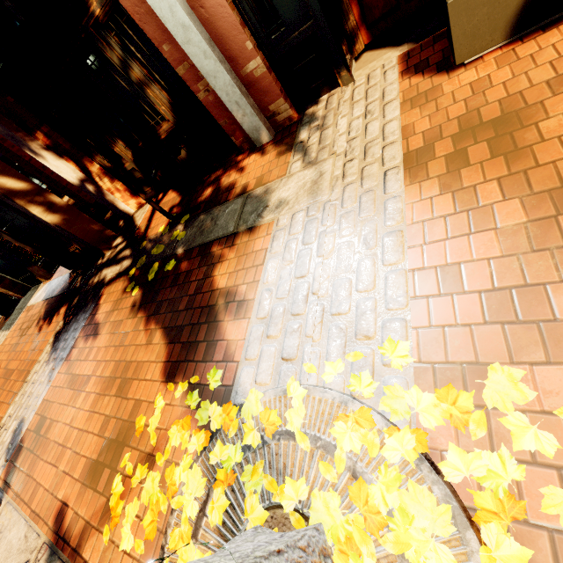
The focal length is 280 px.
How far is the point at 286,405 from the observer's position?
181cm

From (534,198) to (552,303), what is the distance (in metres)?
0.67

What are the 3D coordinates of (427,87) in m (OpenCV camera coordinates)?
(1.38, -1.84, 2.66)

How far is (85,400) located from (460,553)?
3847 millimetres

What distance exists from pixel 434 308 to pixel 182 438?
2017mm

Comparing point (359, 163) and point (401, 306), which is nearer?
point (401, 306)

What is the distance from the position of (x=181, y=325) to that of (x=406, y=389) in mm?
2330

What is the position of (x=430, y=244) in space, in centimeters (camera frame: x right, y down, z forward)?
(97, -24, 183)

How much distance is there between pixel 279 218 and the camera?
293 cm

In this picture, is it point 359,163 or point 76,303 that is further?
point 76,303

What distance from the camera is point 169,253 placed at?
409 cm

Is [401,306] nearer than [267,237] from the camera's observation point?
Yes

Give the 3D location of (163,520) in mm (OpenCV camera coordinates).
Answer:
(-818, 1650, 1945)

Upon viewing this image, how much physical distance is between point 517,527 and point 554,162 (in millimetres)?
1875

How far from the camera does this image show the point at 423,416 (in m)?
1.36

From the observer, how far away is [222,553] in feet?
3.67

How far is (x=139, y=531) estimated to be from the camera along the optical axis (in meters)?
2.00

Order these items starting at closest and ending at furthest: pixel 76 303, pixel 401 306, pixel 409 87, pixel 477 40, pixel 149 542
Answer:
pixel 401 306 → pixel 149 542 → pixel 477 40 → pixel 409 87 → pixel 76 303

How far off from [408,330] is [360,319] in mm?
304

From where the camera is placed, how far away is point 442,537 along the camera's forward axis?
3.68 ft

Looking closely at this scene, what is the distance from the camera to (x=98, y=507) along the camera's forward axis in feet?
7.75

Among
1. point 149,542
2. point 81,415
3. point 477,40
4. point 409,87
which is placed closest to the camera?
point 149,542

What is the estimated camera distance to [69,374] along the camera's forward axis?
404 centimetres
